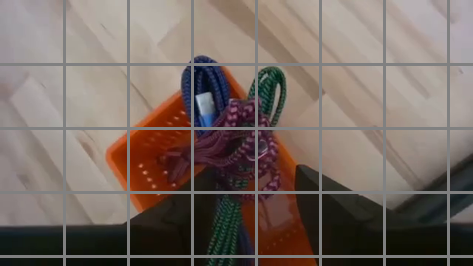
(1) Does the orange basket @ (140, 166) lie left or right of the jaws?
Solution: left
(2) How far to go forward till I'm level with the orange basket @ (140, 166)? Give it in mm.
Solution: 81
